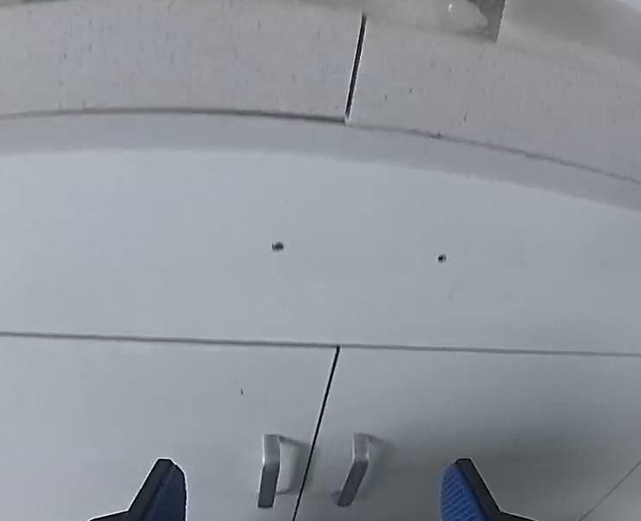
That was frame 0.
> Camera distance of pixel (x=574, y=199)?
0.238 m
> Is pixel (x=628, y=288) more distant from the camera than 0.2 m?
yes
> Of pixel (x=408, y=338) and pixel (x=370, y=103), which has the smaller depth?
pixel (x=370, y=103)
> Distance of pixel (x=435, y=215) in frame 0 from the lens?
0.240 m
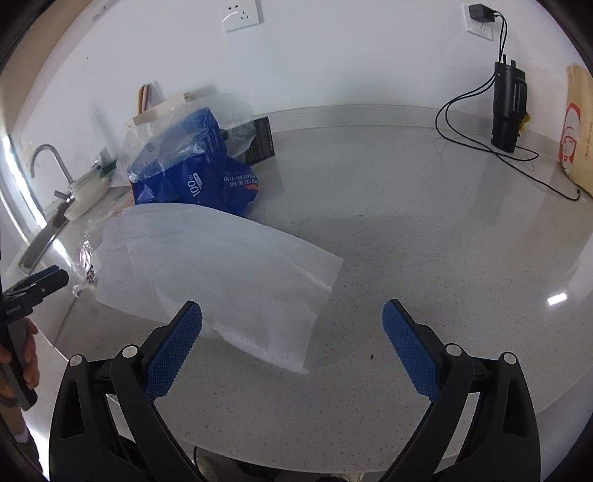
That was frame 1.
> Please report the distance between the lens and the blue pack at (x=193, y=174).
0.158 m
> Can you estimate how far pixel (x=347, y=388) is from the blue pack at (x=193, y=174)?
0.179 m
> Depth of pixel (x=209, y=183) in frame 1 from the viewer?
0.173 m
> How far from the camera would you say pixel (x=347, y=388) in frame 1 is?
0.102 m
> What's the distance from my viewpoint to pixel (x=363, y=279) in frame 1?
0.154 m
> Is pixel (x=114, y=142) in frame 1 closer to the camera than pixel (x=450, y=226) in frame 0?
no
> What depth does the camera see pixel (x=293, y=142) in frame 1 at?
0.386 m
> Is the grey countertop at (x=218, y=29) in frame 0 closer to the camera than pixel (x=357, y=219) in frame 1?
yes
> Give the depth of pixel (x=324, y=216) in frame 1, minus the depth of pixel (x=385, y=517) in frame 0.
-0.219 m
